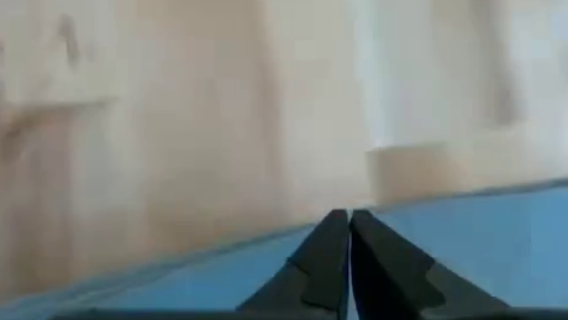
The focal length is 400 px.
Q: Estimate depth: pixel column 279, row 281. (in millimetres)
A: around 67 millimetres
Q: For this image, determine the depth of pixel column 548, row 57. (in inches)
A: around 7.8 inches
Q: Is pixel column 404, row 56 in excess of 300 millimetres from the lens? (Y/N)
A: N
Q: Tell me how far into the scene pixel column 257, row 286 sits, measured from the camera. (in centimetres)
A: around 13.4 centimetres
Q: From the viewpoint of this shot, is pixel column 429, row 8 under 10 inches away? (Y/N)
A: Y
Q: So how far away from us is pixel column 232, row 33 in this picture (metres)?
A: around 0.150 metres
